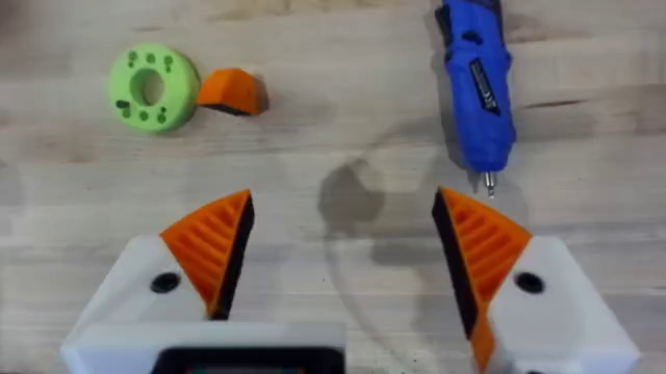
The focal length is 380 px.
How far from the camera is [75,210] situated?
16.52 inches

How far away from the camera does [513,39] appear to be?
1.138ft

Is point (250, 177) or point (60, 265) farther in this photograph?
point (60, 265)

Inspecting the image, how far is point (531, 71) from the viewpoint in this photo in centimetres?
34.6

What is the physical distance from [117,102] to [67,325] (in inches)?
10.44

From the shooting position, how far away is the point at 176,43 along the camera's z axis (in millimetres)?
393

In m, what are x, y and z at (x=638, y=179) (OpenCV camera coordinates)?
(0.267, -0.002, 0.338)

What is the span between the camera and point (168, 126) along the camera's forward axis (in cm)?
37.9

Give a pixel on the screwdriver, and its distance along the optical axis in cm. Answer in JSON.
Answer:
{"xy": [476, 87], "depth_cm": 31.4}

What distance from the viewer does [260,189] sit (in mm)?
388

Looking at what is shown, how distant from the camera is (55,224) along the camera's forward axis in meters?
0.424

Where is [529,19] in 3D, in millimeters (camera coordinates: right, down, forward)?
(173, -147, 344)

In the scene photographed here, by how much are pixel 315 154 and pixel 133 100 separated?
19.0 centimetres

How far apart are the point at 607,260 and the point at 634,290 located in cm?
3.6

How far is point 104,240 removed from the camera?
0.417 m

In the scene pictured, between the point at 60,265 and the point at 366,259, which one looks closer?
the point at 366,259

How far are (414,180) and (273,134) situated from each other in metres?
0.147
